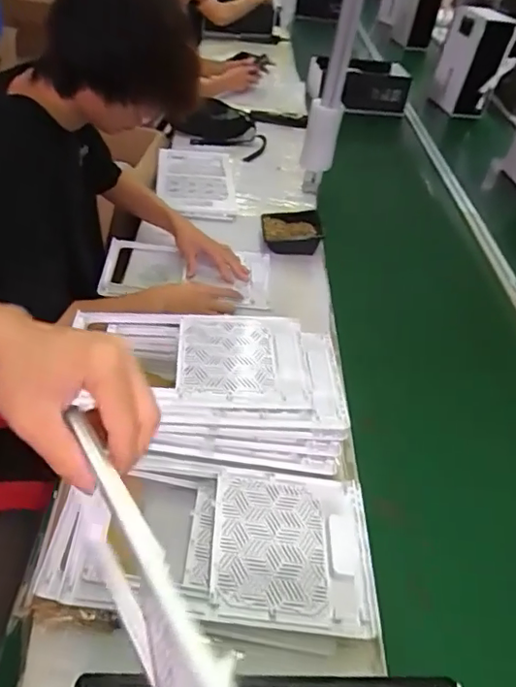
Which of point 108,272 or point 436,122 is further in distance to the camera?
point 436,122

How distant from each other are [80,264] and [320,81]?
56.63 inches

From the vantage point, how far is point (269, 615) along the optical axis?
2.125ft

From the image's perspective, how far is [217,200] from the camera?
1424 mm

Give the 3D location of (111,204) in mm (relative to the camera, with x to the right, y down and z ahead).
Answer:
(-341, -323, 1291)

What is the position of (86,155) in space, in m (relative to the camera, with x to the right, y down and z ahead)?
(-0.366, -0.402, 1.183)

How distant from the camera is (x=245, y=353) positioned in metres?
0.850

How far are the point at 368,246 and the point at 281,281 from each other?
34.9 centimetres

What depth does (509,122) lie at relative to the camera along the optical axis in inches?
93.45

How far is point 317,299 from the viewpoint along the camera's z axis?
1210 millimetres

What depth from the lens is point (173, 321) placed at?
2.937 feet

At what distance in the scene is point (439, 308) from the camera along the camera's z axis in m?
1.406

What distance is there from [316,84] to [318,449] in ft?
6.169

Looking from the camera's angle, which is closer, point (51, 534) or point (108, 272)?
point (51, 534)

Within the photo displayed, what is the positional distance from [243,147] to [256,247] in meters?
0.606

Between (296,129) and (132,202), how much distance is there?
0.870 m

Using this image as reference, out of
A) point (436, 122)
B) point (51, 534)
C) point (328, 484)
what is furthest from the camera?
point (436, 122)

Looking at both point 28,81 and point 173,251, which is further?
point 173,251

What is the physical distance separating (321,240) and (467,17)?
5.080ft

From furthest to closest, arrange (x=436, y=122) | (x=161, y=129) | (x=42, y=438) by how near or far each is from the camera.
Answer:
(x=436, y=122) > (x=161, y=129) > (x=42, y=438)

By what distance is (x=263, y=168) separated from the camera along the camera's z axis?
1.668 meters

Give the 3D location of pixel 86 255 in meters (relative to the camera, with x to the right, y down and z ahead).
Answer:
(-0.387, -0.198, 1.255)

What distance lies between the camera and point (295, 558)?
697mm
